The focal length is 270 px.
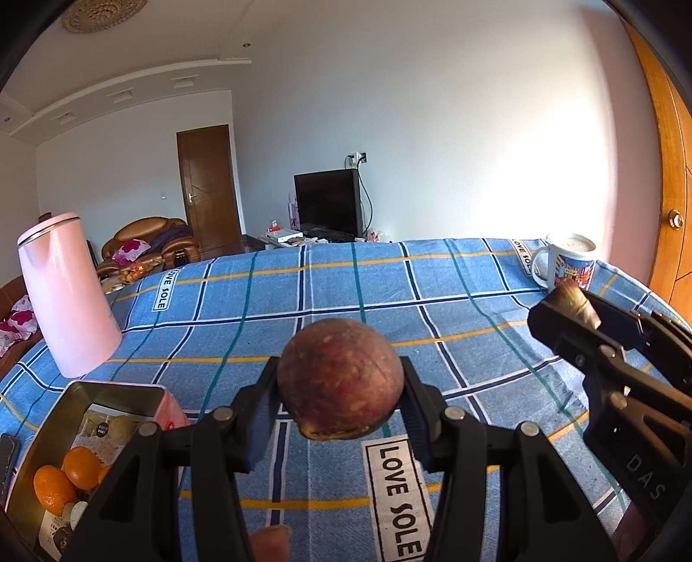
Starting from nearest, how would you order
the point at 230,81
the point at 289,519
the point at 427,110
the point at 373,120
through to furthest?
the point at 289,519 → the point at 427,110 → the point at 373,120 → the point at 230,81

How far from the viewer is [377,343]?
9.2cm

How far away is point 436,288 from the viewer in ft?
1.16

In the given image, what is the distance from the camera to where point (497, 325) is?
0.28 meters

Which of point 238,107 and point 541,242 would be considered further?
point 238,107

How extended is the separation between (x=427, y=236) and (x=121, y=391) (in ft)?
4.80

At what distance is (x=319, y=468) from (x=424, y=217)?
141.2cm

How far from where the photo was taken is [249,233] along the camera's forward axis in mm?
4081

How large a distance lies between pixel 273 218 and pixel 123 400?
3.17 metres

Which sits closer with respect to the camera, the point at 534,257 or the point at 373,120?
the point at 534,257

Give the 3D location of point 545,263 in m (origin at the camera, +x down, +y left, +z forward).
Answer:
(-0.053, -0.344, 0.338)

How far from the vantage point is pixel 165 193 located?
3.18 m

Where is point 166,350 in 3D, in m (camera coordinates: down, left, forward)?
(0.070, 0.219, 0.280)

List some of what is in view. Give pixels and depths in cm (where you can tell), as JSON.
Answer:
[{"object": "open metal tin", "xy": [56, 415]}, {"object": "round reddish-brown fruit", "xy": [340, 385], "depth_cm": 8.0}, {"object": "pink kettle", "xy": [65, 294]}, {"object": "blue checked tablecloth", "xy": [337, 285], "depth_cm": 36.2}]

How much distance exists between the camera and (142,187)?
9.516ft

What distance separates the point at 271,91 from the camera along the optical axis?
7.218 feet

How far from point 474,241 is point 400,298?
0.19 metres

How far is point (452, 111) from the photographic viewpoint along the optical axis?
0.96 m
